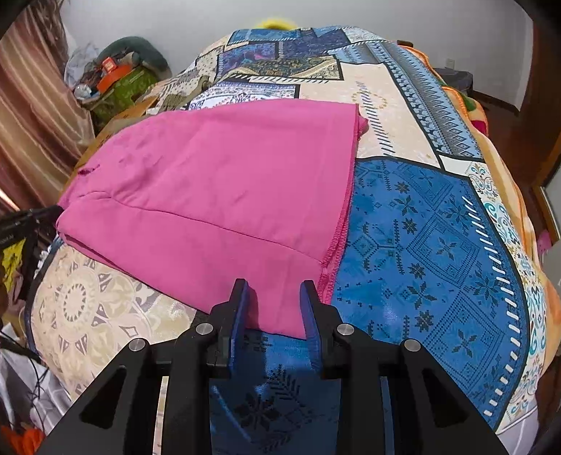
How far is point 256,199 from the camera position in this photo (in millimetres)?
150

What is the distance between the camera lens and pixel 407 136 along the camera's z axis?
0.711ft

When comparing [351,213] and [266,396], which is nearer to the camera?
[266,396]

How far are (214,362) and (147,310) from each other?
0.066 meters

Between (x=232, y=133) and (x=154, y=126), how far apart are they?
105mm

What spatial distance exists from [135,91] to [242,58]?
1196 millimetres

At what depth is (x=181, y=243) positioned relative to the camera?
0.126 m

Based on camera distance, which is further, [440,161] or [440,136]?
[440,136]

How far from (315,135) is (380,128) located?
0.321 ft

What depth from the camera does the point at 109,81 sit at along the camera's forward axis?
0.912m

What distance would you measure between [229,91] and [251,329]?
323 millimetres

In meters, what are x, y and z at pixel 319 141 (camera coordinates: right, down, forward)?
(0.036, -0.079, 0.194)

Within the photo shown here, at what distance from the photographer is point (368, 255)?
0.142m

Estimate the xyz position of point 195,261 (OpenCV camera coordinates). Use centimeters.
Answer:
(-4.8, 1.9, 11.9)

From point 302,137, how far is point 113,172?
0.189 m

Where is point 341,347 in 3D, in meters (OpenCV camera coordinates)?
(0.022, 0.043, 0.069)

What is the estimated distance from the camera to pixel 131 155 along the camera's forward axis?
18.5 centimetres

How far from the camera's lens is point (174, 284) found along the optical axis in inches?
4.38

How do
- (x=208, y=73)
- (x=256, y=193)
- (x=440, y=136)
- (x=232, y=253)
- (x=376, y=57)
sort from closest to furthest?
(x=232, y=253) → (x=256, y=193) → (x=440, y=136) → (x=376, y=57) → (x=208, y=73)

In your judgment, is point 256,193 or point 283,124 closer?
point 256,193

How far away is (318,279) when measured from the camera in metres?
0.122

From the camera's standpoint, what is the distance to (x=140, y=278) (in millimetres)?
112

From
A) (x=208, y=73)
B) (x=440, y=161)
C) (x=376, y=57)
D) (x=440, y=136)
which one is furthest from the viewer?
(x=208, y=73)
